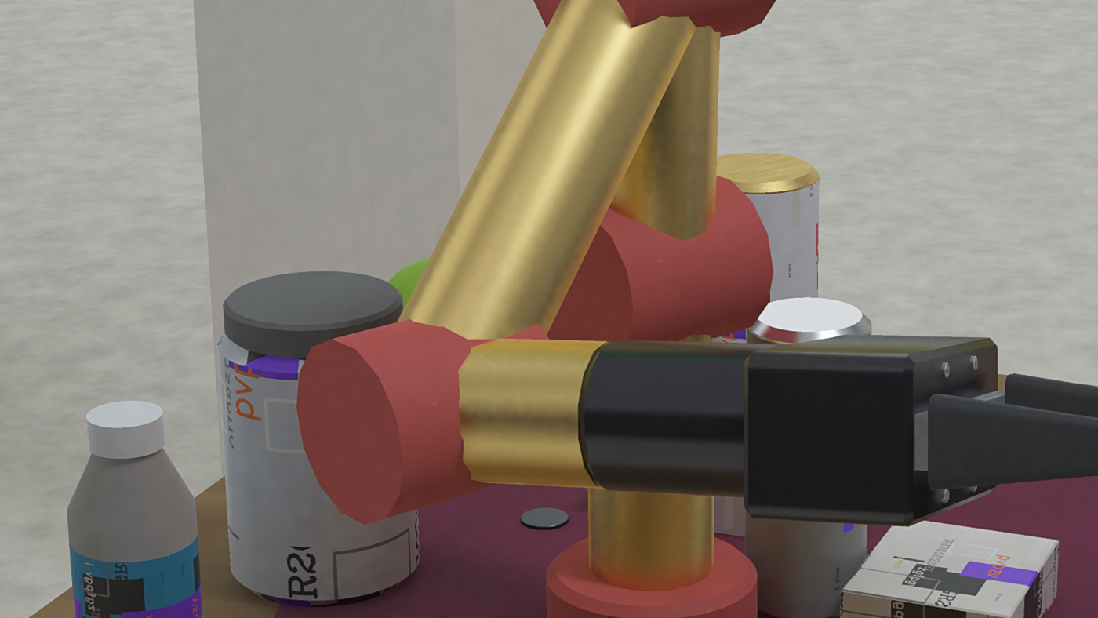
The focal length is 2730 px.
Question: Distance from the bottle at 132,521 to the jar at 270,459?
(A) 0.210 m (B) 0.124 m
Answer: (B) 0.124 m

Question: Of the coin at 544,518 and the bottle at 132,521, which sits deeper in the scene?
(A) the bottle (B) the coin
Answer: (B) the coin

Question: How far away does the jar at 270,459 sit from the point where this was shot?
(A) 2.008 m (B) 0.693 m (C) 0.407 m (D) 1.180 m
Answer: (D) 1.180 m

Question: Which object lies further away from the lens, the point at 812,239 or the point at 445,419?
(A) the point at 812,239 (B) the point at 445,419
Answer: (A) the point at 812,239

Question: From where this photo was taken, how far away is the point at 724,169?
(A) 0.787 m (B) 2.573 m (C) 1.423 m
Answer: (C) 1.423 m

Question: What's the distance between the point at 691,507 and the coin at 544,518?
(A) 0.041 m (B) 0.067 m (C) 0.109 m (D) 0.177 m
Answer: (D) 0.177 m

